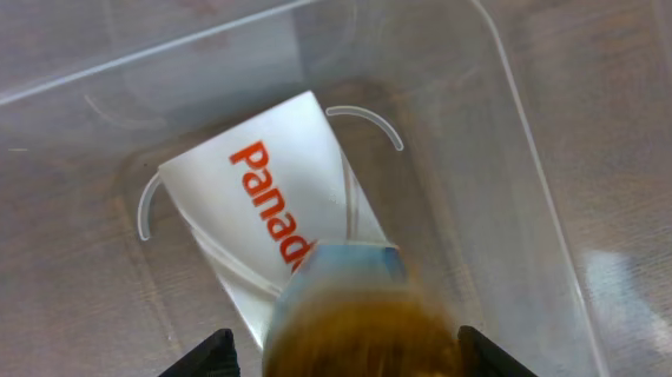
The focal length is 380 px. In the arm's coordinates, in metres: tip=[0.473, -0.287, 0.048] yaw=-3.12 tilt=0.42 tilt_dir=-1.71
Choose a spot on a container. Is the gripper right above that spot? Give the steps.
Container: pixel (548, 193)
Where the gripper would land: (345, 348)
Offset right in the image ≈ 0.083 m
Offset up in the image ≈ 0.040 m
Image right, in the arm's axes = (cos(yaw), sin(yaw)) = (cos(-3.12), sin(-3.12)) = (-1.000, -0.022)
Image up, in the arm's axes = (-sin(yaw), cos(yaw)) = (0.022, -1.000)
Move = offset right × image right + offset up × image up = 0.083 × (-1.000, -0.022) + 0.040 × (0.022, -1.000) = (-0.082, -0.042) m
Target = tip + move = (0.473, -0.287) + (-0.082, -0.042) = (0.391, -0.329) m
Distance to move = √((-0.082)² + (-0.042)²) = 0.092 m
Lined up (within 0.02 m)? 0.092 ≥ 0.02, so no
